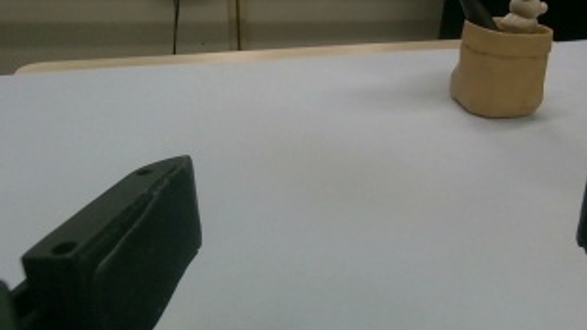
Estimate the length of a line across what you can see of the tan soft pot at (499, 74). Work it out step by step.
Physical span: about 7.5 cm
Edge pixels: (458, 67), (544, 72)
Apparent span = sqrt((544 - 458)^2 + (72 - 67)^2) = 86 px
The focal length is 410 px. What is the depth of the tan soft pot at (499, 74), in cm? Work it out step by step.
Depth = focal length * physical span / apparent span = 410 * 7.5 / 86 = 35.8 cm
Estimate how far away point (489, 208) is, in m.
0.258
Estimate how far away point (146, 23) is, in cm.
135.7
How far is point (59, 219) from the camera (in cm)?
21.8
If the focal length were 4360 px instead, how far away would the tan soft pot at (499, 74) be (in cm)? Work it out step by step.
Depth = focal length * physical span / apparent span = 4360 * 7.5 / 86 = 380.2 cm
